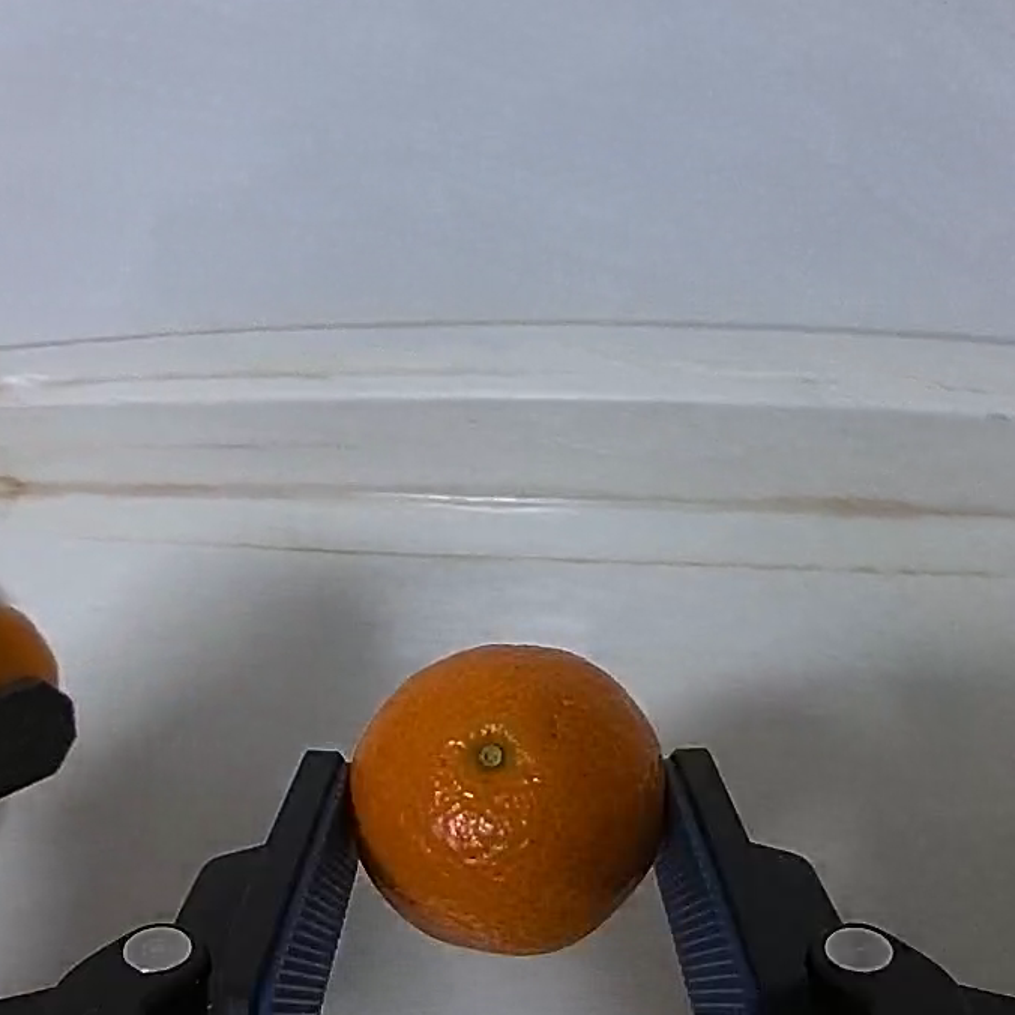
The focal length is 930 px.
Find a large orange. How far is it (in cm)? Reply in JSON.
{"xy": [503, 783], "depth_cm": 10.2}
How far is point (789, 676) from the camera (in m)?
0.261
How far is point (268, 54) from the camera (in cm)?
24.6
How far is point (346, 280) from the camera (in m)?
0.297
